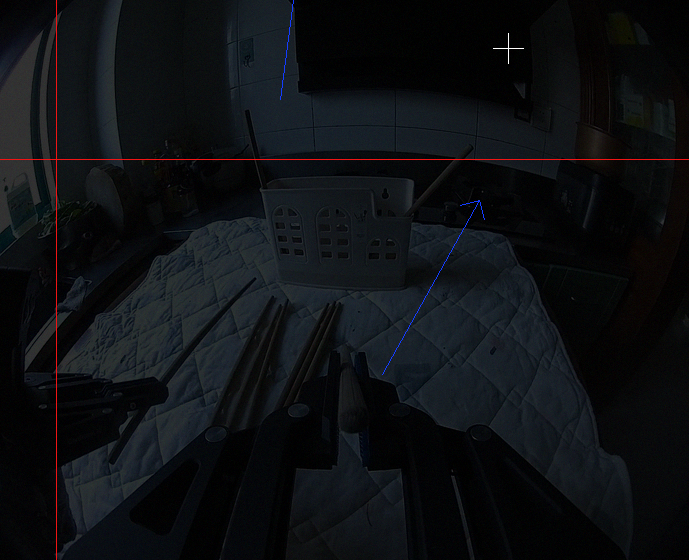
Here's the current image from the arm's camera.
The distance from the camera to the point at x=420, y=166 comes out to ninety-three centimetres.
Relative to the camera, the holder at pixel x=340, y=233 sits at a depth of thirty-two centimetres.
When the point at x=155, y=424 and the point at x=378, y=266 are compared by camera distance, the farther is the point at x=378, y=266.
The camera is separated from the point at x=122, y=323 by thirty-two centimetres.
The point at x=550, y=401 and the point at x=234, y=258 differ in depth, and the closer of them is the point at x=550, y=401.
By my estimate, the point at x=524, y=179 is eighty-four centimetres from the camera.
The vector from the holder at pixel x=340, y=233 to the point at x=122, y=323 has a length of thirty-eight centimetres.
